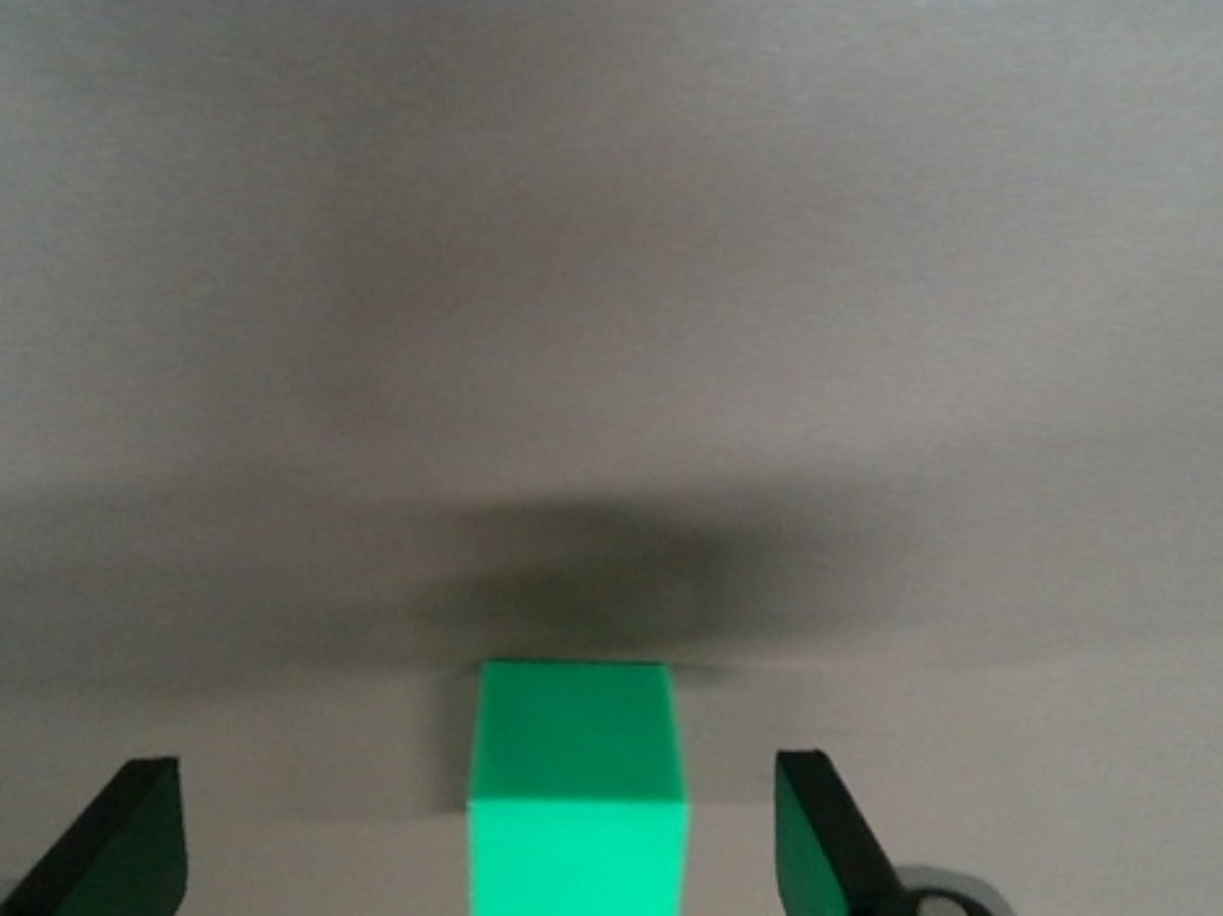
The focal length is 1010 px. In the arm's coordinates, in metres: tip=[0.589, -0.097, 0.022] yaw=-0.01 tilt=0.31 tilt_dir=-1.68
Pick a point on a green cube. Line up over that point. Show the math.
Green cube: pixel (578, 810)
Going straight down, the gripper lands at: (482, 763)
Gap right in the picture ≈ 0.016 m
Gap up in the picture ≈ -0.002 m
Picture right, in the arm's axes = (cos(yaw), sin(yaw)) = (cos(-0.01), sin(-0.01)) = (1.000, -0.010)
Picture up, in the arm's axes = (-sin(yaw), cos(yaw)) = (0.010, 1.000)
Move = gap right · picture right + gap up · picture up = 0.016 · (1.000, -0.010) + (-0.002) · (0.010, 1.000) = (0.016, -0.002) m
New position = tip + move = (0.589, -0.097) + (0.016, -0.002) = (0.605, -0.099) m
Distance to move = √(0.016² + (-0.002)²) = 0.016 m
Already lined up (within 0.02 m)? 0.016 < 0.02, so yes
